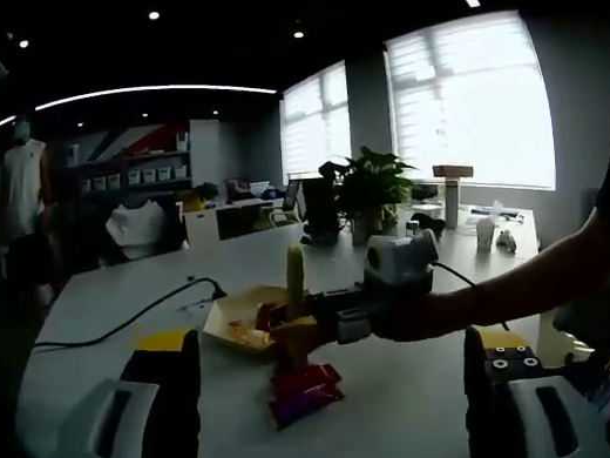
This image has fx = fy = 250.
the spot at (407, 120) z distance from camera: 2.26 m
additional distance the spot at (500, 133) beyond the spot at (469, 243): 0.80 m
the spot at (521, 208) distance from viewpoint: 1.53 m
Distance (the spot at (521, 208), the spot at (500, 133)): 0.70 m
